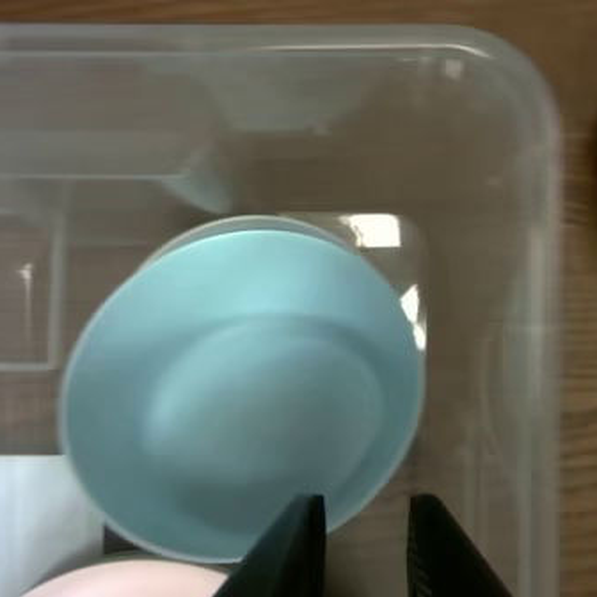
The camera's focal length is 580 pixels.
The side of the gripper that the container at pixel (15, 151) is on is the left.
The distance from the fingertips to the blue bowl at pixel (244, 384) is fourteen centimetres.
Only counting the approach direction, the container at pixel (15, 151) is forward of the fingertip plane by thirteen centimetres.
